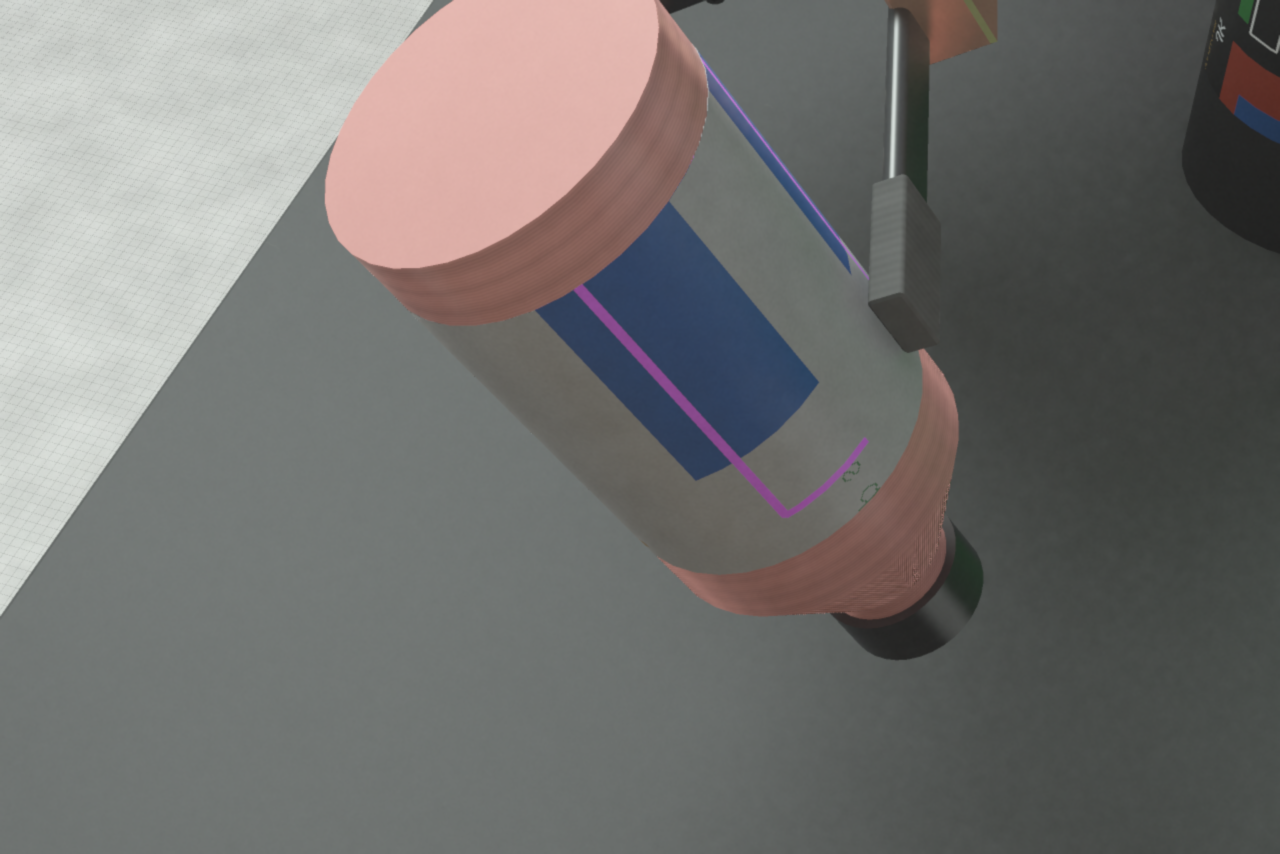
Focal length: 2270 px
depth of the bottle near <660, 310> (inches) ... 14
the surface at <783, 786> camera range (inches) ... 22
the surface at <1202, 30> distance to camera (inches) ... 31
straight-line distance the surface at <985, 740> to the bottle near <660, 310> (inches) ... 10
distance camera to the surface at <654, 683> (inches) ... 23
the surface at <1196, 54> camera range (inches) ... 30
depth of the surface at <829, 389> (inches) ... 15
the surface at <1240, 115> z distance from camera (inches) ... 27
